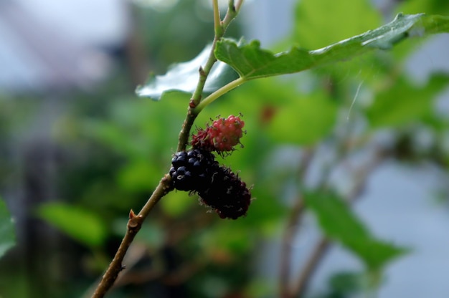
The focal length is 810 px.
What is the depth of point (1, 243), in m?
0.237
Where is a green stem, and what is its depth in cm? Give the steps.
Location: (219, 94)
Endpoints: (194, 110), (244, 78)
Size in the image = √((244 − 194)² + (110 − 78)²) = 59 px
Real size ≈ 1.6 cm
Distance from the camera = focal length × real size / size in the image = 810 × 1.6 / 59 = 22.0 cm
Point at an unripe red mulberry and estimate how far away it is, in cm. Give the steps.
Location: (220, 135)
Endpoints: (192, 145), (244, 125)
Size in the image = √((244 − 192)² + (145 − 125)²) = 56 px
Real size ≈ 1.6 cm
Distance from the camera = focal length × real size / size in the image = 810 × 1.6 / 56 = 23.1 cm
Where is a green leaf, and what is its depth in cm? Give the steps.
Location: (186, 78)
Endpoints: (135, 91), (231, 68)
Size in the image = √((231 − 135)² + (91 − 68)²) = 99 px
Real size ≈ 3.1 cm
Distance from the camera = focal length × real size / size in the image = 810 × 3.1 / 99 = 25.4 cm
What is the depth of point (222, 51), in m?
0.212
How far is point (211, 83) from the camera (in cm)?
24.6
